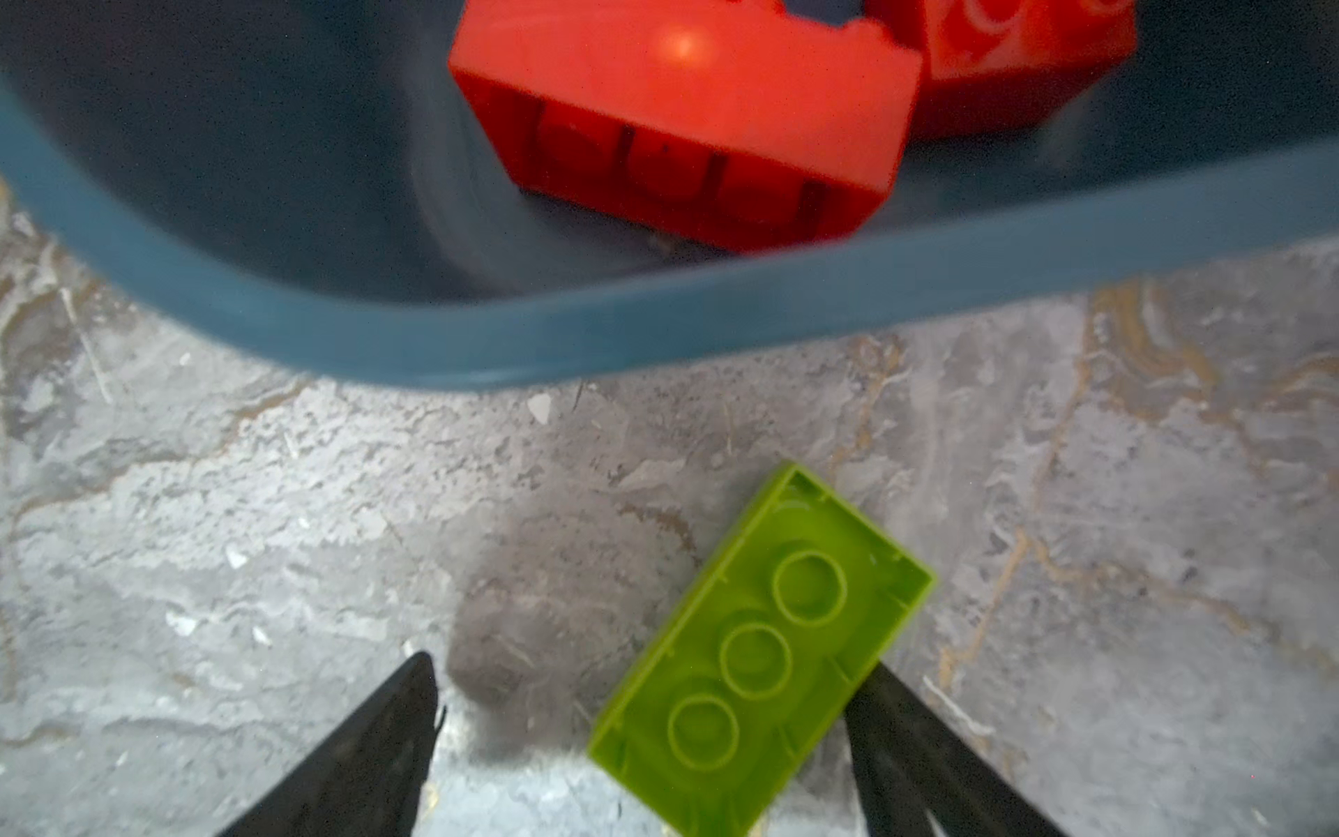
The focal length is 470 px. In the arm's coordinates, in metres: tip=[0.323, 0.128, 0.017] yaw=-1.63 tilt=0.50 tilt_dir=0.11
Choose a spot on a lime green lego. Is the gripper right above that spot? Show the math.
Lime green lego: pixel (797, 605)
Going straight down, the gripper lands at: (631, 676)
Error right in the image ≈ 0.032 m
Error up in the image ≈ 0.016 m
Image right, in the arm's axes = (cos(yaw), sin(yaw)) = (cos(-1.63), sin(-1.63)) = (-0.059, -0.998)
Image up, in the arm's axes = (-sin(yaw), cos(yaw)) = (0.998, -0.059)
Move = error right × image right + error up × image up = 0.032 × (-0.059, -0.998) + 0.016 × (0.998, -0.059) = (0.014, -0.033) m
Goal = tip + move = (0.323, 0.128) + (0.014, -0.033) = (0.337, 0.095) m
Length of the move = √(0.014² + (-0.033)²) = 0.036 m
Lined up (within 0.02 m)? 0.036 ≥ 0.02, so no
